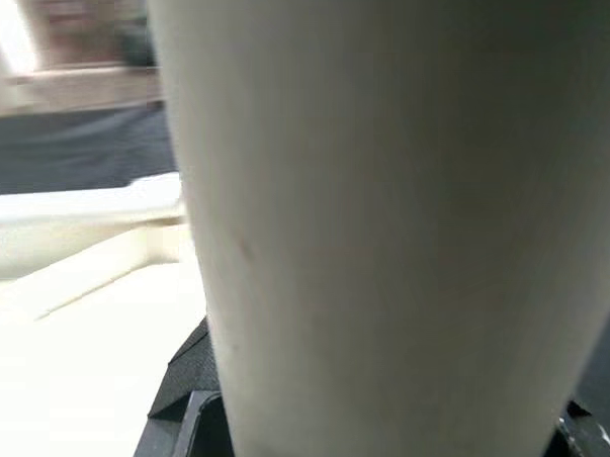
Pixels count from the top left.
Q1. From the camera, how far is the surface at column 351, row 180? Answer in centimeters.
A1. 4.4

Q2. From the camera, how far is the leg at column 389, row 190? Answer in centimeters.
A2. 4.4

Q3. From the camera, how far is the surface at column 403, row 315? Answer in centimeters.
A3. 4.8

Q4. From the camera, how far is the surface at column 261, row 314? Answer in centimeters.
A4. 5.4

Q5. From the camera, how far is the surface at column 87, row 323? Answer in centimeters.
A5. 24.9

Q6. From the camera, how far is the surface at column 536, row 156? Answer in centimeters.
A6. 4.2

